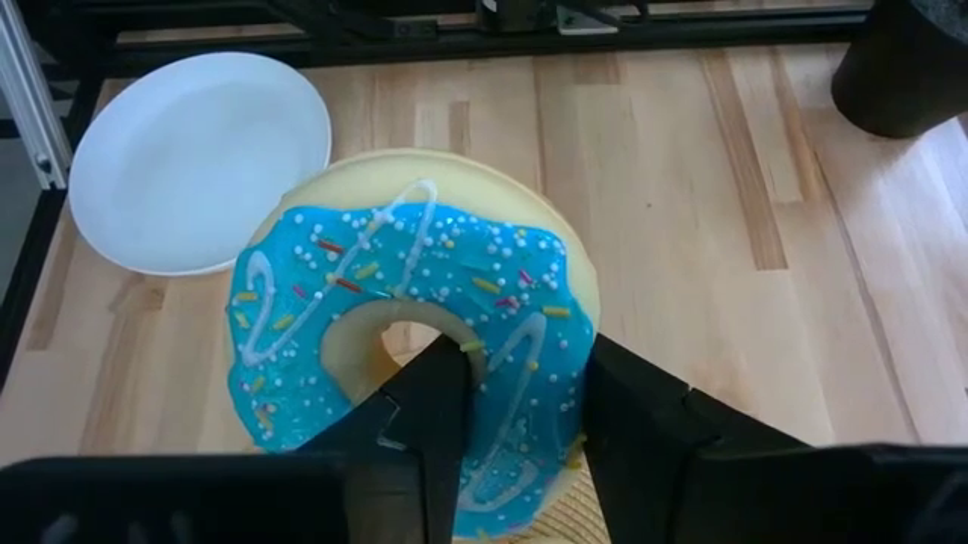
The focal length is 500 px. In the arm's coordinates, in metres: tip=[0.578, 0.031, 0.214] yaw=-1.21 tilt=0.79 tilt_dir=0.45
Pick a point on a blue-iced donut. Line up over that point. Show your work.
Blue-iced donut: pixel (412, 239)
Spot straight below the gripper: (529, 353)
Offset right in the picture ≈ -0.019 m
Offset up in the picture ≈ 0.012 m
Picture right, in the arm's axes = (cos(yaw), sin(yaw)) = (cos(-1.21), sin(-1.21)) = (0.353, -0.936)
Picture up, in the arm's axes = (-sin(yaw), cos(yaw)) = (0.936, 0.353)
Move = offset right × picture right + offset up × picture up = -0.019 × (0.353, -0.936) + 0.012 × (0.936, 0.353) = (0.005, 0.022) m
Goal = tip + move = (0.578, 0.031) + (0.005, 0.022) = (0.583, 0.053) m
Distance to move = √(0.005² + 0.022²) = 0.023 m
Already lined up (within 0.02 m)? 0.023 ≥ 0.02, so no
